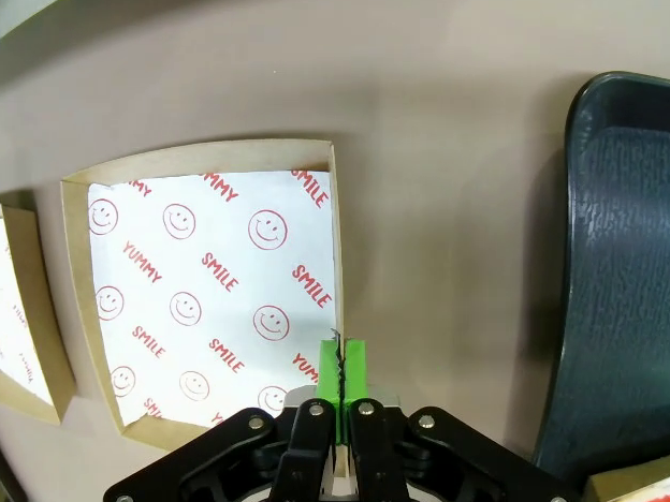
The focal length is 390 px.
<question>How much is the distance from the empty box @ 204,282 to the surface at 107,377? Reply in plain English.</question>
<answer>It's about 0.100 m.</answer>
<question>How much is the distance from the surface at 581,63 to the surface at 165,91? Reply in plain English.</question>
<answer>It's about 0.191 m.</answer>
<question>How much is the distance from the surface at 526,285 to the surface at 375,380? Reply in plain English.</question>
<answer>It's about 0.082 m.</answer>
